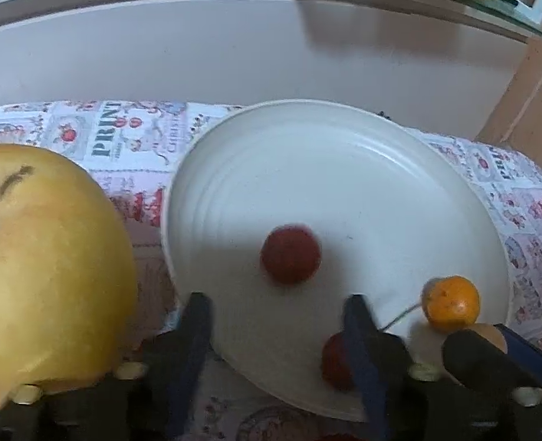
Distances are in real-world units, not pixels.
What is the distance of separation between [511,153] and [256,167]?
0.901ft

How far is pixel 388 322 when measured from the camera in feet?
0.557

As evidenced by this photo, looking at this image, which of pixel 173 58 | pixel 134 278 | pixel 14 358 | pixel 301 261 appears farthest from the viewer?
pixel 173 58

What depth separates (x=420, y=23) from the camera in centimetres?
36.0

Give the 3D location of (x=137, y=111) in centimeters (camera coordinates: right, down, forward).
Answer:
(-8.9, -7.1, 22.1)

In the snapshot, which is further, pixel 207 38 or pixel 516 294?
pixel 207 38

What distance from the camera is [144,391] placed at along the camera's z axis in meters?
0.075

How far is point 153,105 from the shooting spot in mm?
229

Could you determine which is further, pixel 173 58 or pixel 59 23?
pixel 173 58

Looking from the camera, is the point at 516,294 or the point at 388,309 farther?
the point at 516,294

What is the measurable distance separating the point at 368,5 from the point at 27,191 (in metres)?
0.352

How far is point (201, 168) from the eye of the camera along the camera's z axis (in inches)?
7.40

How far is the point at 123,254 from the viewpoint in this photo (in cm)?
10.6

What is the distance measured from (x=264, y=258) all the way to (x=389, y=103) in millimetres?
378

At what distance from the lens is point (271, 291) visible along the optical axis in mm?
167

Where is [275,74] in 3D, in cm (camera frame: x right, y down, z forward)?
(0.4, -14.1, 32.9)

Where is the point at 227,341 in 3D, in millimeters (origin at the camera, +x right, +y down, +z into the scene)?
(-17, 47, 135)

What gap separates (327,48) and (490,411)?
0.344 metres

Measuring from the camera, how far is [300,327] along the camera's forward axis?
159mm

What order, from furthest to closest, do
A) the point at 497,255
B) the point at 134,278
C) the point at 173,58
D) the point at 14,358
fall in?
the point at 173,58, the point at 497,255, the point at 134,278, the point at 14,358

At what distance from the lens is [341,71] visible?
369 mm

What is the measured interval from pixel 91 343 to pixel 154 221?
0.097 m

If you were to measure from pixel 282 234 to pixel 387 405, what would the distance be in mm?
101
